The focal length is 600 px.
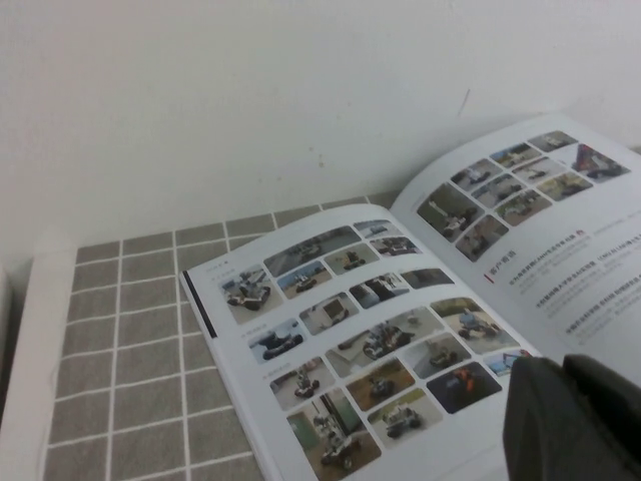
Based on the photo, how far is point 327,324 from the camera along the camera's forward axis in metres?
0.460

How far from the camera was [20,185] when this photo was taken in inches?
20.26

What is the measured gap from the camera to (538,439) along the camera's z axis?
0.295 ft

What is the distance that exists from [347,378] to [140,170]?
0.870 feet

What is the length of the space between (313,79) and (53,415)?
33.2cm

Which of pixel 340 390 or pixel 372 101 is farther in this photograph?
pixel 372 101

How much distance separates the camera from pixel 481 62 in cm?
55.5

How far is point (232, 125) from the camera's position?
531mm

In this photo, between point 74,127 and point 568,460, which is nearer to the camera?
point 568,460

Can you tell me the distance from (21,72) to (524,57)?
0.428 metres

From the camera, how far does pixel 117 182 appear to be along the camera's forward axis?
1.769ft

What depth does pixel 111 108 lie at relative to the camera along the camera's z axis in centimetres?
48.9

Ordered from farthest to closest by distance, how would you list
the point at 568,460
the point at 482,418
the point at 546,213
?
the point at 546,213 > the point at 482,418 > the point at 568,460

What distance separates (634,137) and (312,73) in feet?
1.255

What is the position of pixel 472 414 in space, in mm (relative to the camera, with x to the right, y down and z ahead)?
(99, 106, 387)

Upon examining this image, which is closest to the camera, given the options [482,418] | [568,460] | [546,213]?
[568,460]

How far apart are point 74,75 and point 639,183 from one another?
47.8 cm

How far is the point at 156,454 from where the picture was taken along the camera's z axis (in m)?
0.390

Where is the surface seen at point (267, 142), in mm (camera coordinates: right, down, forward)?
(-45, -97, 553)

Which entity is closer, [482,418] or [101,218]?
[482,418]

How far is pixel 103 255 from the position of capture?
22.34 inches

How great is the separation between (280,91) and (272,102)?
1.2cm

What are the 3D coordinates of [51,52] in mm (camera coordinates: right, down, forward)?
(-195, -144, 447)
